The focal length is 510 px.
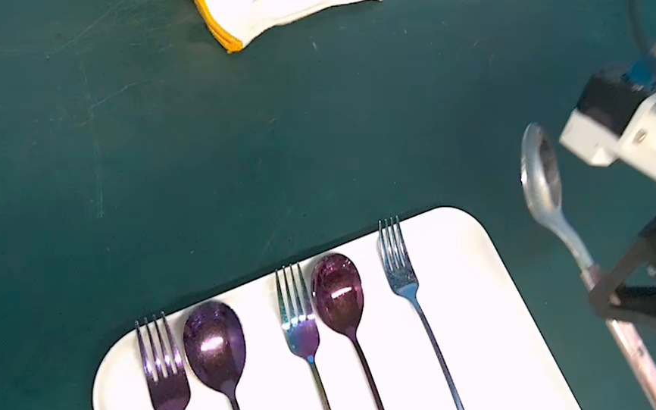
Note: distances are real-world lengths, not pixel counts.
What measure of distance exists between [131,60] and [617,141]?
13.69 inches

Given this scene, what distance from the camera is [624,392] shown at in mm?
408

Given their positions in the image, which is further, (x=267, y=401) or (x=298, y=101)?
(x=298, y=101)

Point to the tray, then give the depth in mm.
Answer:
(521, 382), 390 mm

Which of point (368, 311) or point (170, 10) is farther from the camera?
point (170, 10)

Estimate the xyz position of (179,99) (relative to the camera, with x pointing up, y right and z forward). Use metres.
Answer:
(0.078, -0.116, 0.401)

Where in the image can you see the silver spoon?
(541, 175)

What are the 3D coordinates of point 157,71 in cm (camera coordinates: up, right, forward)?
(10.0, -13.5, 40.4)

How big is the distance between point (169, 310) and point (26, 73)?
197 millimetres

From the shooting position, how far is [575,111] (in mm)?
279

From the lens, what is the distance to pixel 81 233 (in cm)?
35.3

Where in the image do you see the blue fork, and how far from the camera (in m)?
(400, 270), 0.394 m

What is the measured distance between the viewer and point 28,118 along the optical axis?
0.369 meters

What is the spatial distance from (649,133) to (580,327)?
8.32 inches

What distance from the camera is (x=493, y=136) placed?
18.21 inches

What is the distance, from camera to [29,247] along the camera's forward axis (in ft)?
1.124

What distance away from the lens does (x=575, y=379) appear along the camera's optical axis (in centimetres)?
40.2

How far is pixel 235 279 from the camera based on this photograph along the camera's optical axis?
36.7 centimetres

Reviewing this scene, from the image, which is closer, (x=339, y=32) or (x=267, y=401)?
(x=267, y=401)

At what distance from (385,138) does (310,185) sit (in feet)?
0.263
